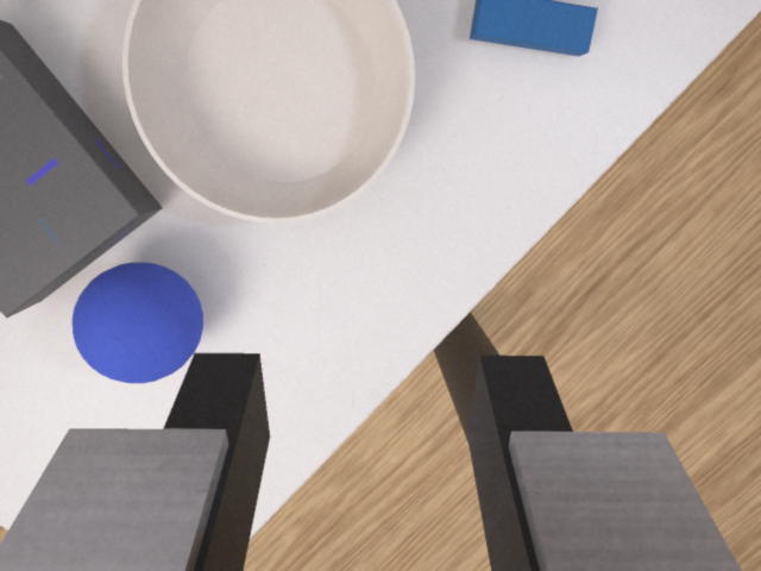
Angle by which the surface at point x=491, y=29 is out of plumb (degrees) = 88
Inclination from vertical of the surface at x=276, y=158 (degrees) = 90
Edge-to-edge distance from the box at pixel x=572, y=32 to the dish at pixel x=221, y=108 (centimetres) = 4
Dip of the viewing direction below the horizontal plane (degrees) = 76
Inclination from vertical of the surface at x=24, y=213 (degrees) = 90
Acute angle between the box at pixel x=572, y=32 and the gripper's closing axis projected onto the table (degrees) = 7
